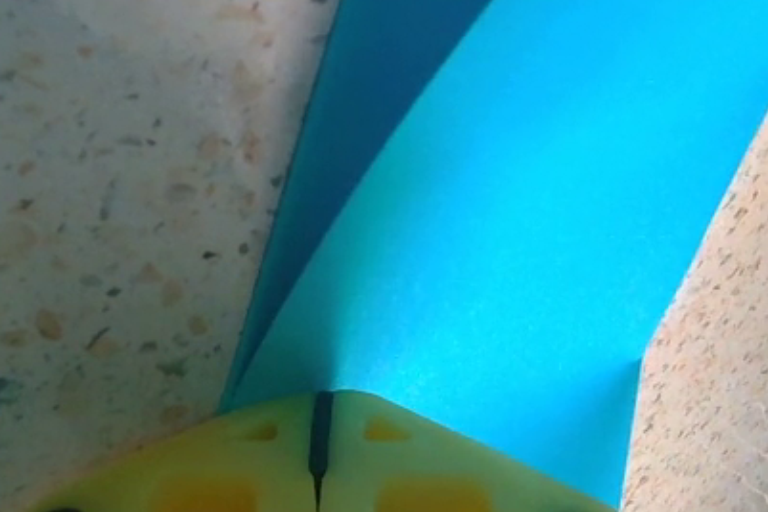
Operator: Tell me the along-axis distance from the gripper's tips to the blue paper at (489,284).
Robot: ~15 mm
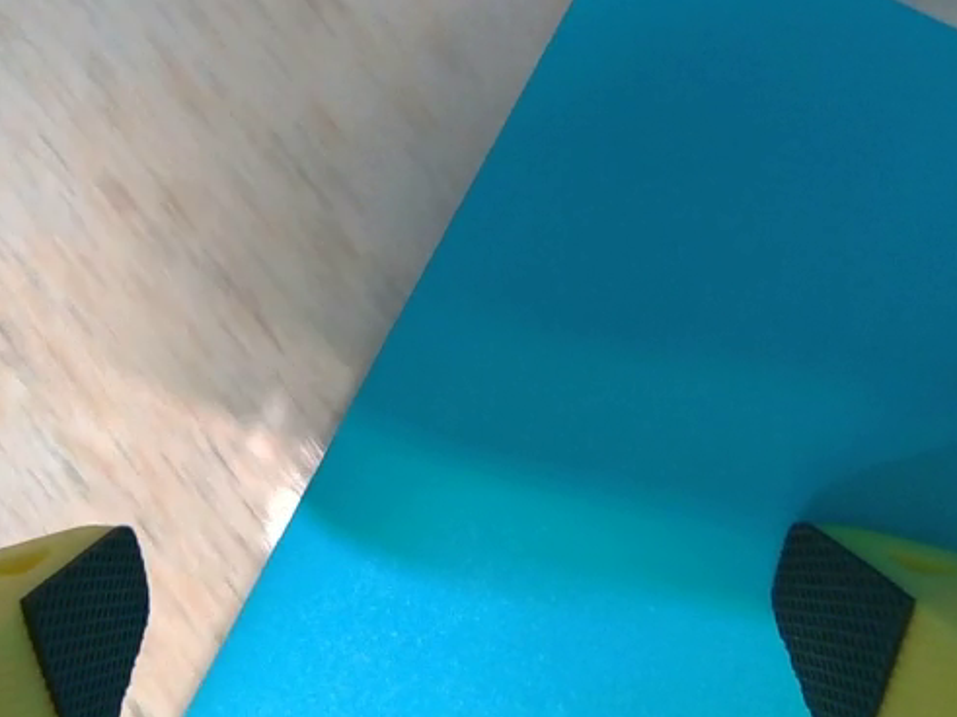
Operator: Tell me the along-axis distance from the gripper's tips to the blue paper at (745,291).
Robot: ~13 mm
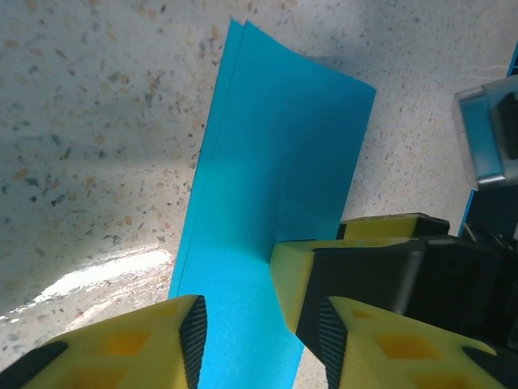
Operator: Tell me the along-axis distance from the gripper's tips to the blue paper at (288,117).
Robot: ~82 mm
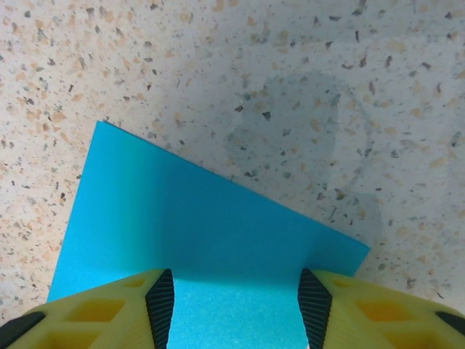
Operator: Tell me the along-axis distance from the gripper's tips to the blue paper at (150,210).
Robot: ~13 mm
